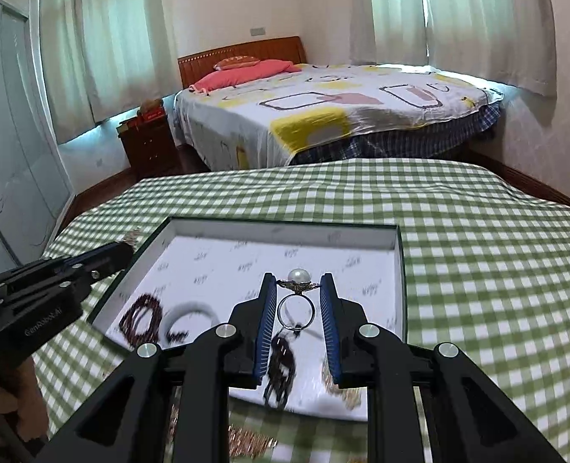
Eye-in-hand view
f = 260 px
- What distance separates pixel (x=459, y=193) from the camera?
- 0.353 metres
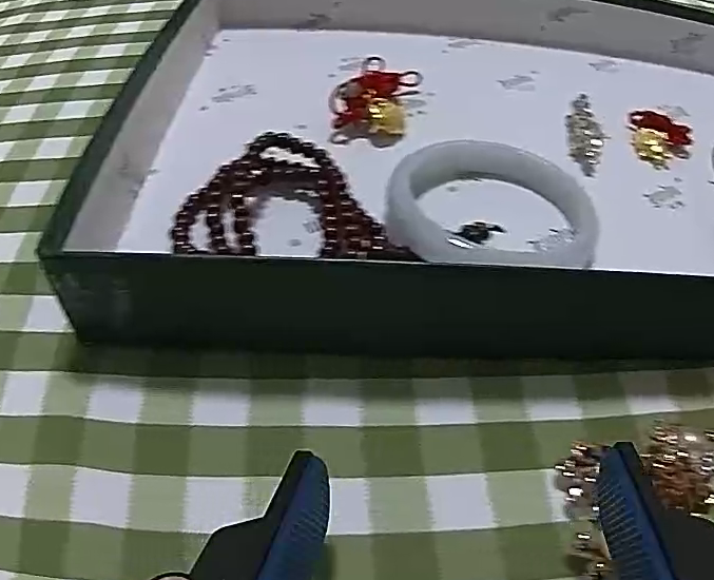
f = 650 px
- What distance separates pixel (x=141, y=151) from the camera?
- 0.218 metres
